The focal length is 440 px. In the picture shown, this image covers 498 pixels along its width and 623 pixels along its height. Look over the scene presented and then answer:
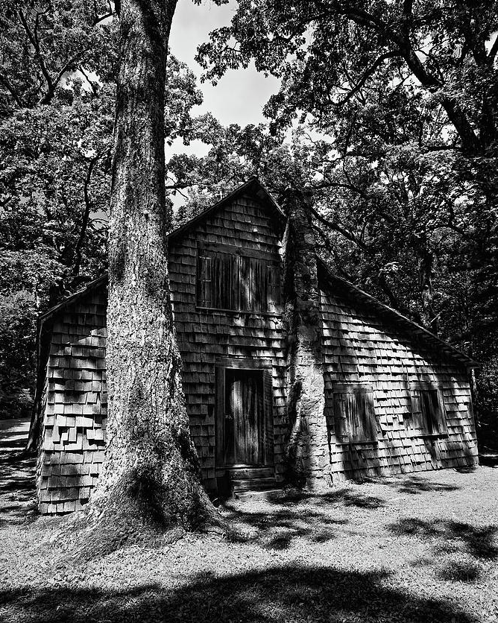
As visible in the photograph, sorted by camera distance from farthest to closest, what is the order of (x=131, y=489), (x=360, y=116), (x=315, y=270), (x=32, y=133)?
(x=360, y=116) > (x=32, y=133) > (x=315, y=270) > (x=131, y=489)

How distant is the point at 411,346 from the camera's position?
13274 mm

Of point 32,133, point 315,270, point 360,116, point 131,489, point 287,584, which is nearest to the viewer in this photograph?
point 287,584

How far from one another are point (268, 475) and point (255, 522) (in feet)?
9.83

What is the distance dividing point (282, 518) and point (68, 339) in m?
5.33

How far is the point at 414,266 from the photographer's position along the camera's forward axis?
65.3 feet

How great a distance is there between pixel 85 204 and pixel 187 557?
14254 mm

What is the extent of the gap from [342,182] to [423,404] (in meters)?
12.6

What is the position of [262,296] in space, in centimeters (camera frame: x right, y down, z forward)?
(34, -39, 1119)

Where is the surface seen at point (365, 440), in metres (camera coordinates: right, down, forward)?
(3.14, 3.46, 11.67)

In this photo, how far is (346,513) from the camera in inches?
305

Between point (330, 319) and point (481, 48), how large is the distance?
9.92 m

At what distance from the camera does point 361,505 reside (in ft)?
27.3

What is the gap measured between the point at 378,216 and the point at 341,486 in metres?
13.9

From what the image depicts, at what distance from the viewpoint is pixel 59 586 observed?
14.0 feet

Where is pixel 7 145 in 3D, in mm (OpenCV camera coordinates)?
(-8294, -5701, 15164)

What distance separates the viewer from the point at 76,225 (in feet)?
56.3

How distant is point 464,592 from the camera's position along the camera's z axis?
429 centimetres

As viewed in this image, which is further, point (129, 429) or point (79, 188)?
point (79, 188)

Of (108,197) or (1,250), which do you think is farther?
(108,197)

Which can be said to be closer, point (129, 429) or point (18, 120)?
point (129, 429)

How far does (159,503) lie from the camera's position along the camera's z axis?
5262mm

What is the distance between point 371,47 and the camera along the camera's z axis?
15466 millimetres
